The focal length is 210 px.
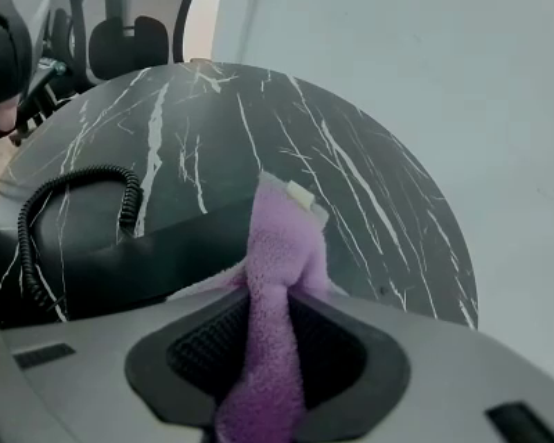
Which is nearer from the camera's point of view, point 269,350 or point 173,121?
point 269,350

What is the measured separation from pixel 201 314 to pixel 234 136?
28.6cm

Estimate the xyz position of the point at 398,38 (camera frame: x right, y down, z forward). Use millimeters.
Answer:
(386, -545, 440)

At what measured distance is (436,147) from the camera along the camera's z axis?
0.640 m

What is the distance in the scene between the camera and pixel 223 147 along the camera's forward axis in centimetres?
28.8

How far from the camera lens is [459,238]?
36.7cm

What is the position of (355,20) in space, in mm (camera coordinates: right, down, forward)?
(254, -608, 444)

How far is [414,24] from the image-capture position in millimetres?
389

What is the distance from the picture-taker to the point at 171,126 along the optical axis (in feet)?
0.905

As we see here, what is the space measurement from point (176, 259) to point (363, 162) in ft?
1.195

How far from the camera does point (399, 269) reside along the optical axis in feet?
0.925

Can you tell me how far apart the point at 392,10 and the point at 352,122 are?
421mm

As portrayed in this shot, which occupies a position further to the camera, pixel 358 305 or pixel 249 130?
pixel 249 130

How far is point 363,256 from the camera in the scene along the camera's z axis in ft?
0.899

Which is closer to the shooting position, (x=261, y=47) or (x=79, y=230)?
(x=79, y=230)

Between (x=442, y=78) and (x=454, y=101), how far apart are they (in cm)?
9.4

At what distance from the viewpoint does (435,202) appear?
0.396 m
